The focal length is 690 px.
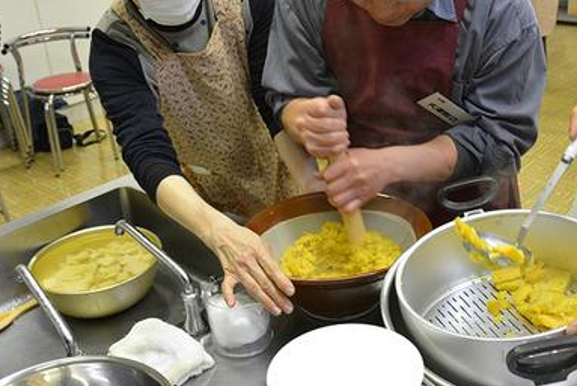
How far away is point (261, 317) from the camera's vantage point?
1.27 meters

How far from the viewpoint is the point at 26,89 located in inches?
193

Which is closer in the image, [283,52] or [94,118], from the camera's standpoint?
[283,52]

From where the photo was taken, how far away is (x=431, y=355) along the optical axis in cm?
101

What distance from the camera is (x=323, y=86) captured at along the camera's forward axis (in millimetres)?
1557

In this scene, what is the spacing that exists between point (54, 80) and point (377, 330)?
4.18m

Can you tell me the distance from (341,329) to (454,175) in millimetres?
521

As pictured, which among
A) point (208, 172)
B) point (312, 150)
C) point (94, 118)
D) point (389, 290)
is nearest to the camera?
point (389, 290)

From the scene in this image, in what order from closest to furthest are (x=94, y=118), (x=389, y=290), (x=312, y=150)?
(x=389, y=290) → (x=312, y=150) → (x=94, y=118)

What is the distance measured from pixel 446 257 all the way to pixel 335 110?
1.19 feet

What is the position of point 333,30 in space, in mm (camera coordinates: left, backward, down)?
(-99, -1494, -353)

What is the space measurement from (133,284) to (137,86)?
1.69ft

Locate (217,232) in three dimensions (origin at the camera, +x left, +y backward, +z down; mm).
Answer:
(138, -1361, 78)

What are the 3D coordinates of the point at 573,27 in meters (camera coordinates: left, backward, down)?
(-2.88, -6.78, -1.67)

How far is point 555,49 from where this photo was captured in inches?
244

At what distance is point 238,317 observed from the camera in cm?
126

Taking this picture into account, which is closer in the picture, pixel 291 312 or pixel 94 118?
pixel 291 312

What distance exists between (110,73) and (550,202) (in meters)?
2.53

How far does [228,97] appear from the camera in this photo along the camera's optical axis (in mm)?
1781

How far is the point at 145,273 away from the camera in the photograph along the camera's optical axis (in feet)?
4.83

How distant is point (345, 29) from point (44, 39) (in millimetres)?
3648

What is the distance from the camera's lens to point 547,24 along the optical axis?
5.01 meters

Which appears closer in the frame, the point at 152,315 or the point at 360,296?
the point at 360,296
